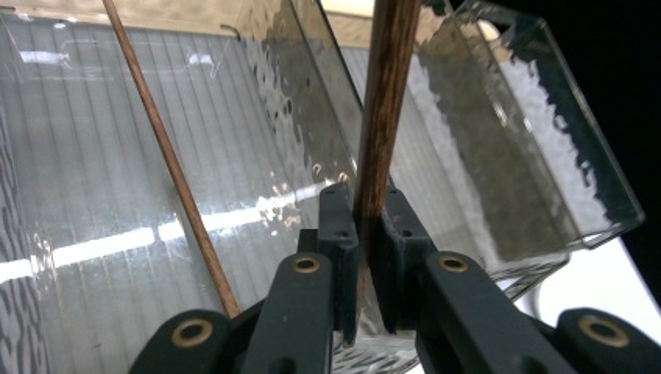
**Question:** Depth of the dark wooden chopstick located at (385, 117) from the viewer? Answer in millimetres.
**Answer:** roughly 73 mm

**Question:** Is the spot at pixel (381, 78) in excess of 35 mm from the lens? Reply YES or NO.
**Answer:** YES

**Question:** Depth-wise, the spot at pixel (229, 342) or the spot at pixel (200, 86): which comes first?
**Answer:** the spot at pixel (229, 342)

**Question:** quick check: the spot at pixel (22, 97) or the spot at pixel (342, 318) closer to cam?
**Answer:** the spot at pixel (342, 318)

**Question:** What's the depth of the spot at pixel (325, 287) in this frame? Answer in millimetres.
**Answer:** roughly 64 mm

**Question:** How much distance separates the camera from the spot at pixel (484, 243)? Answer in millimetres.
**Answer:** roughly 326 mm

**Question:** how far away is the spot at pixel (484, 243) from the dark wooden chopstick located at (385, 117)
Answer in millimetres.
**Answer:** roughly 297 mm

